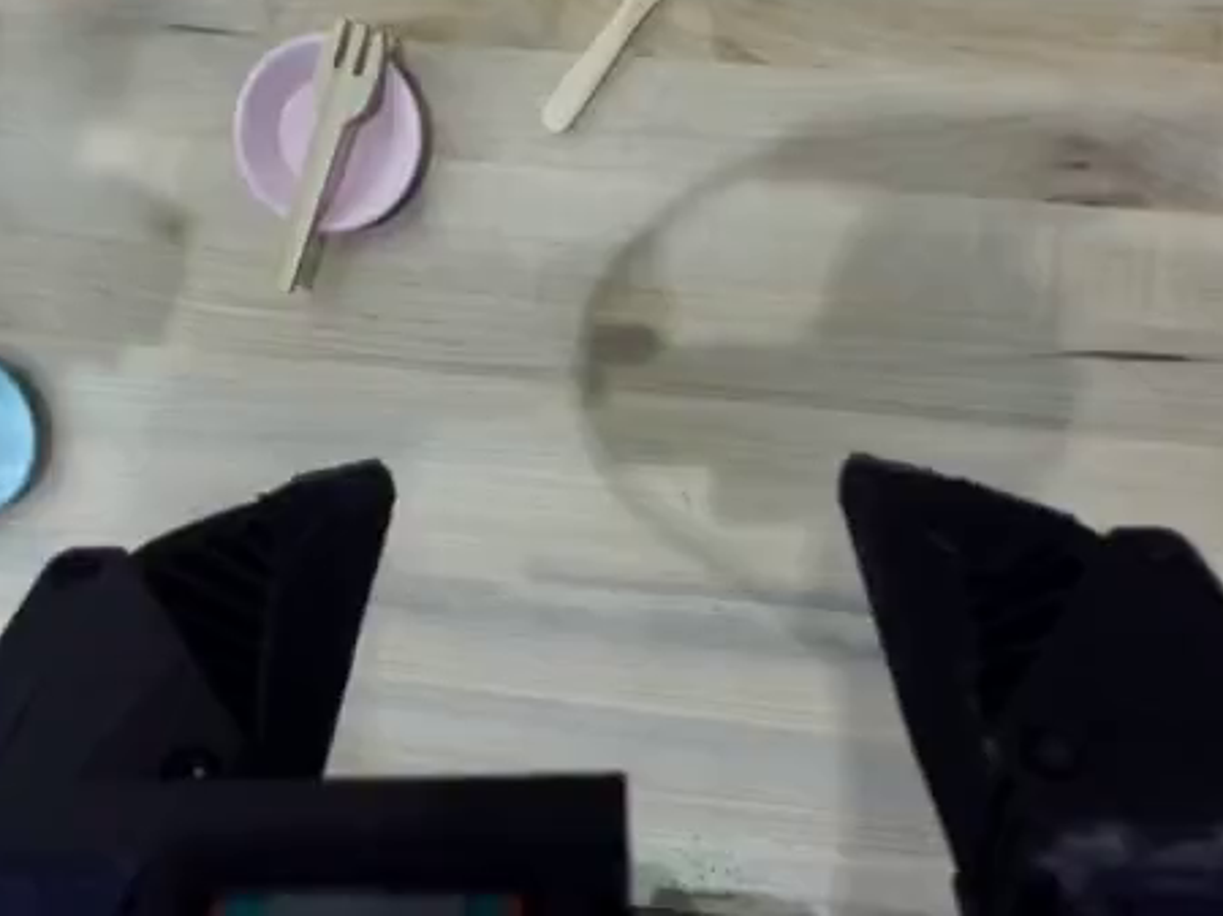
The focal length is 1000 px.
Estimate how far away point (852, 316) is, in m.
0.410
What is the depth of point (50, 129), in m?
0.431
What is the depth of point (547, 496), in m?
0.437
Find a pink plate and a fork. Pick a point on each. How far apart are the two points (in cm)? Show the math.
Pink plate: at (273, 115), depth ≈ 41.4 cm
Fork: at (357, 47), depth ≈ 39.5 cm
Offset across the image ≈ 4.5 cm
Depth offset = 41.4 - 39.5 = 1.9 cm
Straight-line distance = √(offset across the image² + depth offset²) = √(4.5² + 1.9²) = 4.9 cm
